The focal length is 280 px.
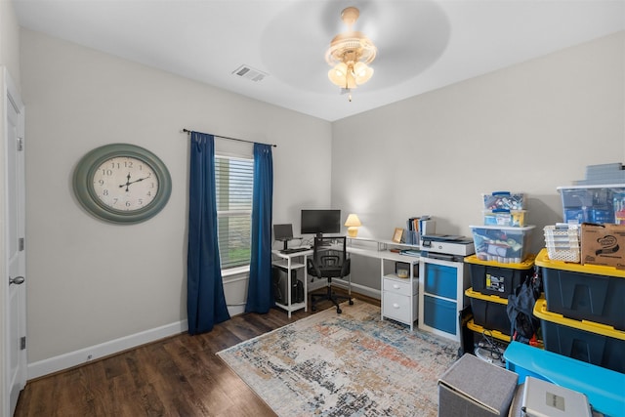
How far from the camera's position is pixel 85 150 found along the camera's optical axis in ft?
7.89

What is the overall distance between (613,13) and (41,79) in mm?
4358

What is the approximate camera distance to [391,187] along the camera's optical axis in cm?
383

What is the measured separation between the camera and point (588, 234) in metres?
1.71

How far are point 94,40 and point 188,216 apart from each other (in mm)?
1711

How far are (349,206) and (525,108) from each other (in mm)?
2425

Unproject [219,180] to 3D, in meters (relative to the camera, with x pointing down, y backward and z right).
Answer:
(-0.34, -3.33, -1.12)

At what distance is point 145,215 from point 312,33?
222cm

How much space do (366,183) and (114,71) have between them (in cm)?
317

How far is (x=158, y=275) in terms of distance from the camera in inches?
111

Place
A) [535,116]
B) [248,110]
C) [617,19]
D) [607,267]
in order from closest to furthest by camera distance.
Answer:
[607,267] → [617,19] → [535,116] → [248,110]

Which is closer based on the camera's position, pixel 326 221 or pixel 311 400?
pixel 311 400

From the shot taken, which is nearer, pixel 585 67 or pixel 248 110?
pixel 585 67

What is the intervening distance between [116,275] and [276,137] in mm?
2435

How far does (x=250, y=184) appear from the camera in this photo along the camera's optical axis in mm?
3605

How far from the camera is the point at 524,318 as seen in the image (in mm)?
2135

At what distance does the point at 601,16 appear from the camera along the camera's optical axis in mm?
2031

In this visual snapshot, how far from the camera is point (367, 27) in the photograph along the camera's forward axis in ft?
6.95

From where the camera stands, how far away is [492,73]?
2.87m

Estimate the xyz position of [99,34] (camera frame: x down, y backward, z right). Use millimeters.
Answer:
(-1410, -2248, -1731)

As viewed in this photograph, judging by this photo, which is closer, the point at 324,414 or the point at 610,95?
the point at 324,414

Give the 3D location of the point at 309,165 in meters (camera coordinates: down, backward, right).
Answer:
(-0.66, -4.26, -0.05)

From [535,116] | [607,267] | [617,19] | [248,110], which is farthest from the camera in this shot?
[248,110]
